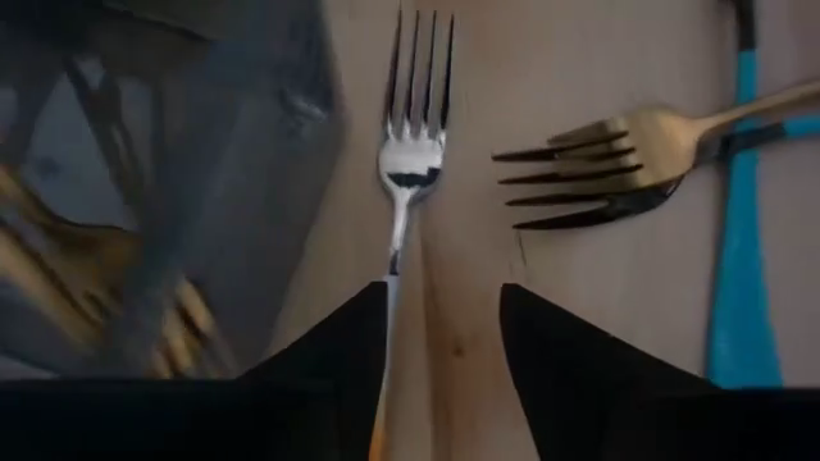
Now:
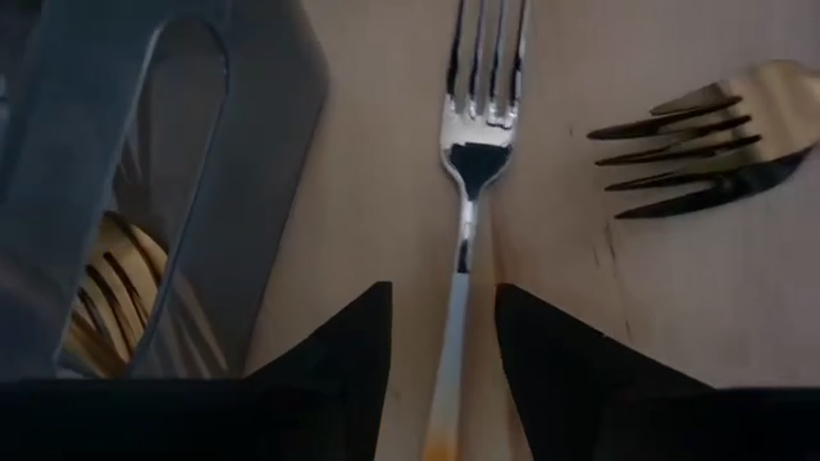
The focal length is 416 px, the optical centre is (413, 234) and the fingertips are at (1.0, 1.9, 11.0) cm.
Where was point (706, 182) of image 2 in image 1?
[599, 202]
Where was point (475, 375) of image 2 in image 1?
[403, 375]
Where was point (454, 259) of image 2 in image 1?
[387, 263]
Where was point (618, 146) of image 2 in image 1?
[523, 168]
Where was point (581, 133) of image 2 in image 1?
[495, 157]
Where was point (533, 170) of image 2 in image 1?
[459, 189]
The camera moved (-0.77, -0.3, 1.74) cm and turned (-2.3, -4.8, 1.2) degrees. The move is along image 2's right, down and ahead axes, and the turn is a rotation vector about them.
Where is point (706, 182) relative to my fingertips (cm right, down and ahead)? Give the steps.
Match in image 1: (599, 202)
Lens distortion: small
With the camera's turn undone = (599, 202) rotated by (2.3, 4.8, -1.2) degrees = (643, 179)
Parallax in x = 643 - 706 = -63 px
Pixels from centre = 643 - 413 = 230 px
Depth = (focal length · move right - pixels from centre · move ahead) / parallax = (416 · (-0.77) - 230 · 1.74) / (-63) = (-320.32 - 400.2) / (-63) = -720.52 / (-63) = 11.4 cm
Right of the camera ≈ 8.2 cm
Down from the camera ≈ -1.4 cm
From the fingertips = (right, down, depth) - fingertips = (8.2, -1.4, 11.4) - (1.0, 1.9, 11.0) = (7.2, -3.3, 0.4) cm
Would closing now pinch that exact spot? no
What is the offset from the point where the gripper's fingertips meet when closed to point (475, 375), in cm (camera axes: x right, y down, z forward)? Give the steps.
Match in image 1: (403, 375)
Lens distortion: small
With the camera's turn undone = (403, 375) rotated by (2.3, 4.8, -1.2) degrees = (441, 357)
Parallax in x = 441 - 475 = -34 px
Pixels from centre = 441 - 413 = 28 px
Depth = (focal length · move right - pixels from centre · move ahead) / parallax = (416 · (-0.77) - 28 · 1.74) / (-34) = (-320.32 - 48.72) / (-34) = -369.04 / (-34) = 10.9 cm
Right of the camera = (x - centre x) · depth / focal length = (475 - 413) · 10.9 / 416 = 1.6 cm
Down from the camera = (y - centre y) · depth / focal length = (375 - 234) · 10.9 / 416 = 3.7 cm
From the fingertips = (right, down, depth) - fingertips = (1.6, 3.7, 10.9) - (1.0, 1.9, 11.0) = (0.6, 1.8, -0.1) cm
Would closing now pinch that exact spot? maybe
